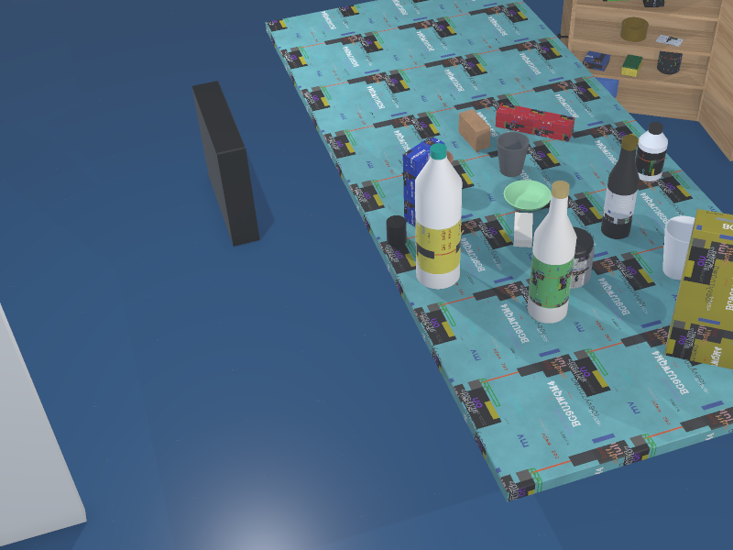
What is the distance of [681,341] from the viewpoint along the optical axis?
1.80 metres

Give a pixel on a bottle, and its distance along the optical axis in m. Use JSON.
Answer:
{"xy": [438, 221], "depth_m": 1.876}

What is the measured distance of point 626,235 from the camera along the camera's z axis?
207.9 cm

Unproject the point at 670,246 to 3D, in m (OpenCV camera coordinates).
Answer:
(0.585, -0.056, 1.933)

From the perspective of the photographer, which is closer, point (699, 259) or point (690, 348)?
point (699, 259)

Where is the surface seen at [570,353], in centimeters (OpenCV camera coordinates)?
(37.7, 14.5, 185.4)

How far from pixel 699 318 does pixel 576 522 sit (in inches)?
36.79

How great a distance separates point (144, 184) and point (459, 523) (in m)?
1.78

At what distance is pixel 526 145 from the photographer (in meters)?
2.22

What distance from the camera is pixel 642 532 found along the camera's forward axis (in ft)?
8.15

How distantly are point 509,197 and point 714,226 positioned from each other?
1.997 feet

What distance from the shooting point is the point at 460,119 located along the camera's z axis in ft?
7.71

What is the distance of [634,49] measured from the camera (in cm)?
379.8

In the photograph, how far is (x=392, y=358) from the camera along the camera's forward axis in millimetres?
2943

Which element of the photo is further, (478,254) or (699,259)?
(478,254)

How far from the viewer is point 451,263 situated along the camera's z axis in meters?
1.96

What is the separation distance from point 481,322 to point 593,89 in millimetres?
865

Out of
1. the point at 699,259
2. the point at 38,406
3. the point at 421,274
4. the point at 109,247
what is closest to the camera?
the point at 699,259
